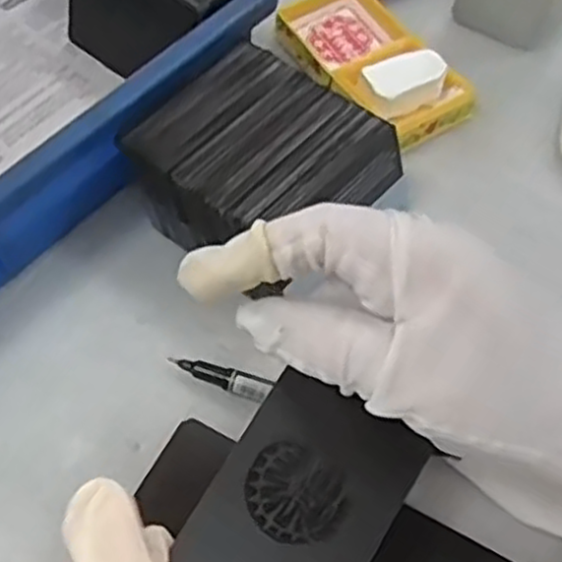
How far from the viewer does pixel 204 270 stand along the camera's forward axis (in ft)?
0.75

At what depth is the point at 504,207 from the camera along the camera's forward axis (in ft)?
1.26

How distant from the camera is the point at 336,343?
8.84 inches

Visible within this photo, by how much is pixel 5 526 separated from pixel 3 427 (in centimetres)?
4.4

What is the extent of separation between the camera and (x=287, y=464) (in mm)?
230

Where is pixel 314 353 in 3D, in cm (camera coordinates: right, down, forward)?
(1.0, 2.3, 22.8)

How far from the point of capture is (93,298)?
35.0 centimetres

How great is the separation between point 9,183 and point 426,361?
18.9 centimetres

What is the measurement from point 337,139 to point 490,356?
15.7 centimetres

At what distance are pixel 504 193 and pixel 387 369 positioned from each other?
0.20 meters

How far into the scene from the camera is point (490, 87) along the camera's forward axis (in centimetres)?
43.4

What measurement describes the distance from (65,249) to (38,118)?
3.11 inches

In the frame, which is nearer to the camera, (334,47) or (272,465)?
(272,465)

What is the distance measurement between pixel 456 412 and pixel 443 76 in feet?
0.78

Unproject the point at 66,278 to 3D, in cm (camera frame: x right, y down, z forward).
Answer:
(-10.2, 0.0, 35.7)

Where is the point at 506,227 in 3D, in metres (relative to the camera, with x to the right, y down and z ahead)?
(0.108, -0.024, 0.379)

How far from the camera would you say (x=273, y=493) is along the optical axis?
0.23 meters

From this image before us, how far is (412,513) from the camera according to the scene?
11.59 inches

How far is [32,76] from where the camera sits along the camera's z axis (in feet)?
1.38
